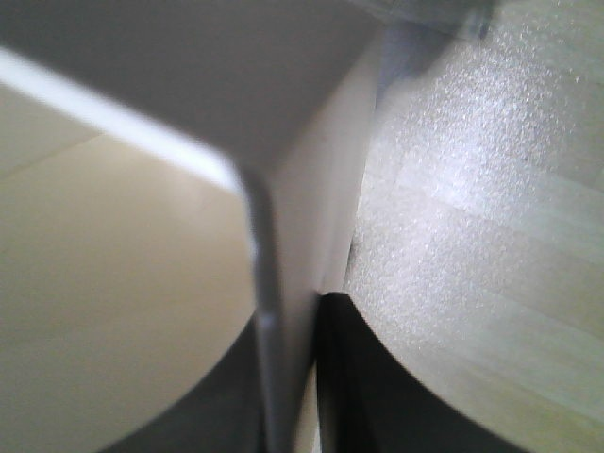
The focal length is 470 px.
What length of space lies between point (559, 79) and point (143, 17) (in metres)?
0.705

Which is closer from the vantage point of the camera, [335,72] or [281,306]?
[335,72]

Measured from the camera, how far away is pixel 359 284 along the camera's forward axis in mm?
784

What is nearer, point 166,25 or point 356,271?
point 166,25

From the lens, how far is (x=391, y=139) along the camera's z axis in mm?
724

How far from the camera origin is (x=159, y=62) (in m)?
0.060

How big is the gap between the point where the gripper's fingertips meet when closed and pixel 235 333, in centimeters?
28.9

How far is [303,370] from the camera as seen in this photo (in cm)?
9.4

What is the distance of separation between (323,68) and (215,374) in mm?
56

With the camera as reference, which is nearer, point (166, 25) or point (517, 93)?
point (166, 25)

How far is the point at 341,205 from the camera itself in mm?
123

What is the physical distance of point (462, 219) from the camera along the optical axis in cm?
71.4

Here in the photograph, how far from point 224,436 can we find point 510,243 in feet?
2.349

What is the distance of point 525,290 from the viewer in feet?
2.322

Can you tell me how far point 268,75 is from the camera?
0.232 ft

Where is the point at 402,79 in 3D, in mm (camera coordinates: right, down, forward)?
(149, -198, 704)

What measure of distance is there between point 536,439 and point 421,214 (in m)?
0.402

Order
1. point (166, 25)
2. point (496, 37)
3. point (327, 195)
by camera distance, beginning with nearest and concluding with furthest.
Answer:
point (166, 25) < point (327, 195) < point (496, 37)

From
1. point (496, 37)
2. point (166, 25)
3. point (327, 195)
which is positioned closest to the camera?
point (166, 25)

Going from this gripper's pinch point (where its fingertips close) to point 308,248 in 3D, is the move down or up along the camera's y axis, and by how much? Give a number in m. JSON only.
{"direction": "up", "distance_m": 0.024}

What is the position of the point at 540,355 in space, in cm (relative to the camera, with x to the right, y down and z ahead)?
(36.2, 22.1, 72.0)

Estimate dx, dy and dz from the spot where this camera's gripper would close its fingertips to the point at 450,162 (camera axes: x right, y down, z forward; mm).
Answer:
(222, -103, 585)

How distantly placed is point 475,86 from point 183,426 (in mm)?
699

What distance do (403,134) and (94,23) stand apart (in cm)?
68.7

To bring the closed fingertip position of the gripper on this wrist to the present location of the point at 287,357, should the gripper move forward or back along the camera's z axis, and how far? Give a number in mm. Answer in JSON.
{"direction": "back", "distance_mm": 22}

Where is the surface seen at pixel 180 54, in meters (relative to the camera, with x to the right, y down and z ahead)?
(-0.017, -0.022, 0.065)

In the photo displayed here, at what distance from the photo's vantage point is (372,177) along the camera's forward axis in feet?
2.435
